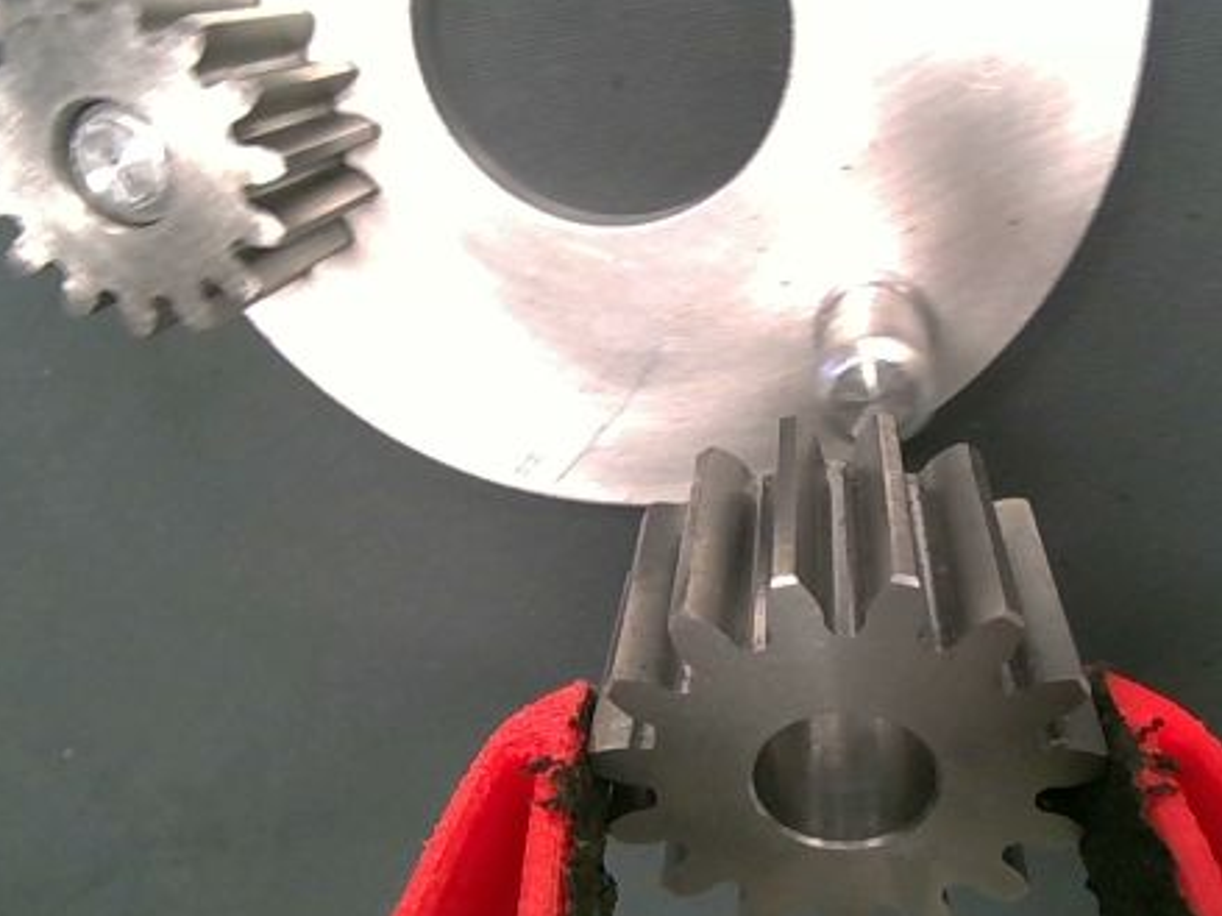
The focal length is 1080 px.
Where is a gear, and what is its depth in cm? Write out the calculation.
Pixel: (842, 703)
Endpoints: (594, 749), (1061, 621)
Apparent size = √((1061 - 594)² + (749 - 621)²) = 484 px
Real size ≈ 3.9 cm
Distance from the camera = focal length · real size / apparent size = 1080 · 3.9 / 484 = 8.7 cm
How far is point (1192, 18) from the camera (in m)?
0.134
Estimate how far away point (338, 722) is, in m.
0.198
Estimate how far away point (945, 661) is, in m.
0.081
